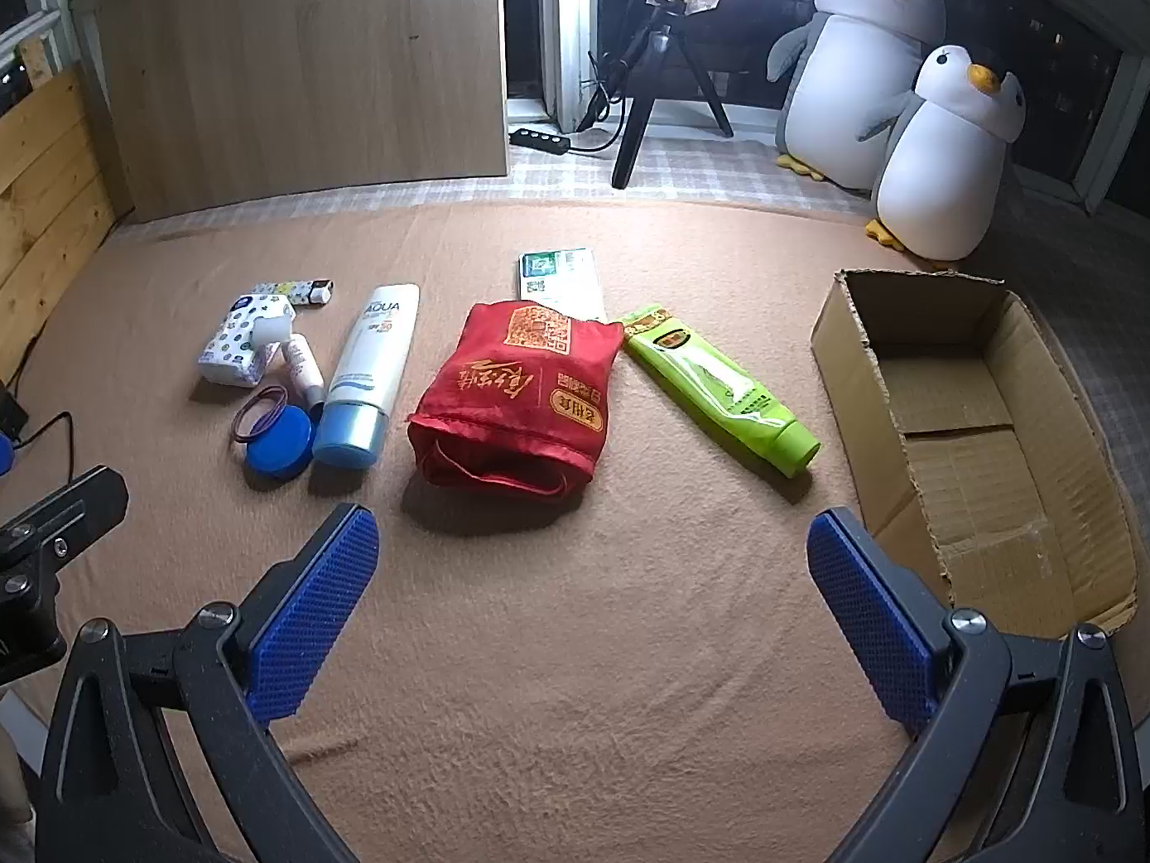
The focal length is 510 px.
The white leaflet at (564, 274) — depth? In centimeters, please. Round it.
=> roughly 37 centimeters
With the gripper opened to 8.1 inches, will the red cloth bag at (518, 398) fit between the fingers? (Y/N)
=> Y
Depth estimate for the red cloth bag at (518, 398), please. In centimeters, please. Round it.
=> roughly 26 centimeters
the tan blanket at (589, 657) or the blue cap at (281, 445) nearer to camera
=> the tan blanket
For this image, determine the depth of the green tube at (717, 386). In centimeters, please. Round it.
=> roughly 30 centimeters
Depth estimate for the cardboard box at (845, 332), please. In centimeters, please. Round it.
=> roughly 28 centimeters
